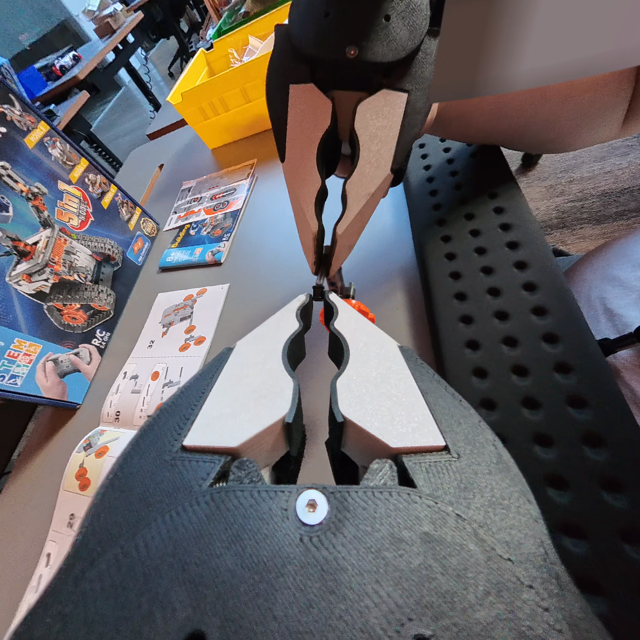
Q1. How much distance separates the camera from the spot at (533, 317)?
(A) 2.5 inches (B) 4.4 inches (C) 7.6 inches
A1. (C) 7.6 inches

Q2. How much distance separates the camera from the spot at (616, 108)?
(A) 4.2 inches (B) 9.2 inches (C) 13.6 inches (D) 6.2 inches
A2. (B) 9.2 inches

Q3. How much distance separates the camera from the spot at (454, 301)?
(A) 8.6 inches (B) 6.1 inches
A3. (A) 8.6 inches

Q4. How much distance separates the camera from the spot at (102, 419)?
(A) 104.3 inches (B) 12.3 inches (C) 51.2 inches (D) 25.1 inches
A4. (B) 12.3 inches

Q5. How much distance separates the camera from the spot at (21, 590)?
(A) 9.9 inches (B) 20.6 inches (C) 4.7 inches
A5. (A) 9.9 inches

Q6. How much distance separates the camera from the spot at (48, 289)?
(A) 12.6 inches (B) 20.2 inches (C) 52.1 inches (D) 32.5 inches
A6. (A) 12.6 inches

